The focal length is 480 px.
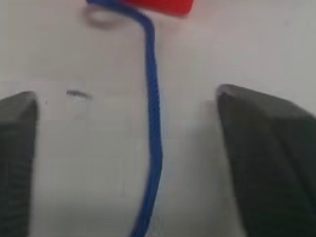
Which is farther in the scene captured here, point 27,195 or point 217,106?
point 217,106

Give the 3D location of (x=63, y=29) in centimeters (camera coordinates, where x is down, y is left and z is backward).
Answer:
(-2.2, 2.3, -11.6)

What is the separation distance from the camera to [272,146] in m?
0.076

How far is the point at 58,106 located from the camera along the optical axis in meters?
0.107

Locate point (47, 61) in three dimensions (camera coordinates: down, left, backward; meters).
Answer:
(-0.014, 0.026, -0.112)

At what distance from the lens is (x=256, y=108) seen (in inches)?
3.35

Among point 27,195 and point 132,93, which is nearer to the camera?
point 27,195

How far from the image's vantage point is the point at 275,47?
0.398 ft

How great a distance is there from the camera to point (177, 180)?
0.104 meters

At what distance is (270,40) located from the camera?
122 millimetres

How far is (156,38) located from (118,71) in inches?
0.55

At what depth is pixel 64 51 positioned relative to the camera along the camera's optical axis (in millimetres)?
114

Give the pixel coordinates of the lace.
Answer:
[155,123]

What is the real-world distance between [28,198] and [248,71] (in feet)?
0.210

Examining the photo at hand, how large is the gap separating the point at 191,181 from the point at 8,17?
6.0 cm

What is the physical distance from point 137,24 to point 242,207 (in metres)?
0.055

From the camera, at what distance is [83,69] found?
0.112 meters

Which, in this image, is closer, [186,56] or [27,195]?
[27,195]
